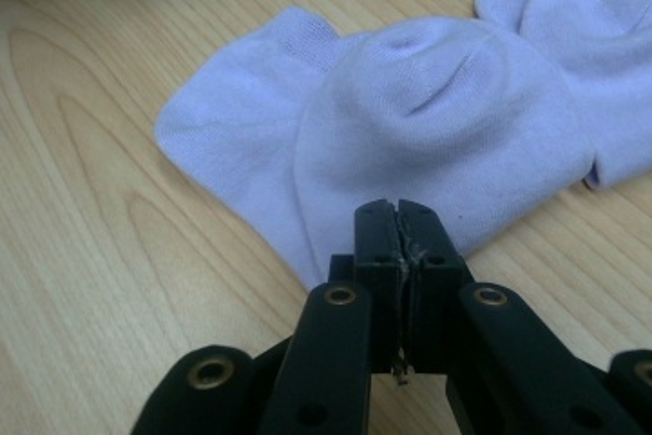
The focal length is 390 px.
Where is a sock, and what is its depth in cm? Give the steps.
Position in the image: (442, 125)
Endpoints: (293, 179), (569, 97)
Size in the image = √((569 − 293)² + (179 − 97)²) = 288 px
Physical size ≈ 8.8 cm
Distance = focal length × physical size / size in the image = 390 × 8.8 / 288 = 11.9 cm
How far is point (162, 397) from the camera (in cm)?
5.4
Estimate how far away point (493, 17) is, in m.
0.146
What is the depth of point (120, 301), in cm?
10.9
